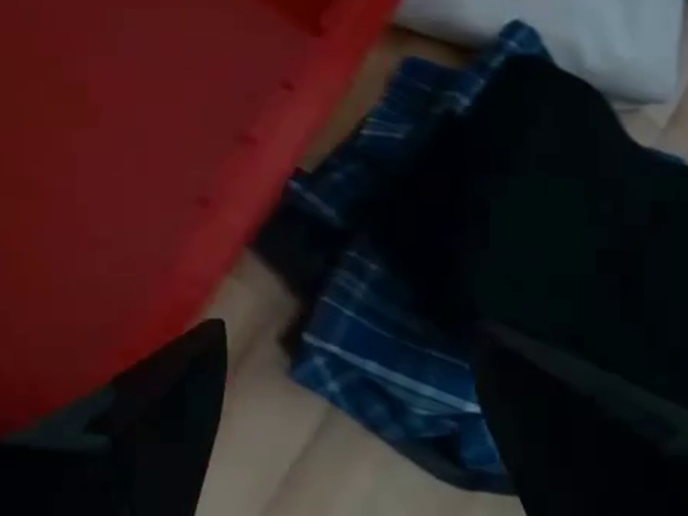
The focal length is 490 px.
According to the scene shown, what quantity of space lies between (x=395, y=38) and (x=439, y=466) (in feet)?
1.254

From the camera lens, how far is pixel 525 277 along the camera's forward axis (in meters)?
0.305

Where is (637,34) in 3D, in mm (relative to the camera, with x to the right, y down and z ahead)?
(279, -214, 486)

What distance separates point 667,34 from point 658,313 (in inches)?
12.61

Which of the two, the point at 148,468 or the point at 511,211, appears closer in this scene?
the point at 148,468

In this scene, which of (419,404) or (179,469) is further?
(419,404)

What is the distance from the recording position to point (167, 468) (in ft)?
0.236

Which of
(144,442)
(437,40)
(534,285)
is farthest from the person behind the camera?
(437,40)

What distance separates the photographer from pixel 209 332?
96 millimetres

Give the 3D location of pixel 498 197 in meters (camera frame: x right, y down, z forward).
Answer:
(0.097, -0.038, 0.317)

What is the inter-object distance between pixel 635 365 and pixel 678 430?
0.306m

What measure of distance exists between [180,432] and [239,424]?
315 millimetres

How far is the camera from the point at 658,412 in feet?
0.225

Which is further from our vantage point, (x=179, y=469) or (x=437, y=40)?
(x=437, y=40)

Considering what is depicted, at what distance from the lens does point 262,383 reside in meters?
0.381

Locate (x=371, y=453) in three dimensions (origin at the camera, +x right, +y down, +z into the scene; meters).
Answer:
(0.021, 0.156, 0.392)

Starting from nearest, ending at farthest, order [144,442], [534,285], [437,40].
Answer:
[144,442]
[534,285]
[437,40]

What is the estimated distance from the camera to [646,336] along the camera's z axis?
0.337 metres

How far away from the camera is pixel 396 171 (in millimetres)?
373

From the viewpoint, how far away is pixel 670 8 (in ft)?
1.641

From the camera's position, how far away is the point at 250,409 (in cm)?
37.5

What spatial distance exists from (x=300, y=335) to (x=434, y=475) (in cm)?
15.7

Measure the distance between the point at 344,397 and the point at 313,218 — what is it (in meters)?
0.132
